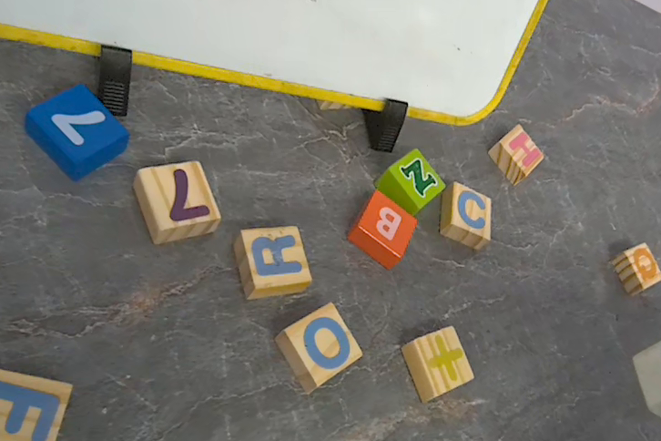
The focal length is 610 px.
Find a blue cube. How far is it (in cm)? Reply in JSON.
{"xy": [70, 124], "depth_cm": 27.3}
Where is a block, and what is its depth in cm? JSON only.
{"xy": [15, 413], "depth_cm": 22.3}
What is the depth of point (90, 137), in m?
0.276
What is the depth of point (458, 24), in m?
0.355
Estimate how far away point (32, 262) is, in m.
0.259
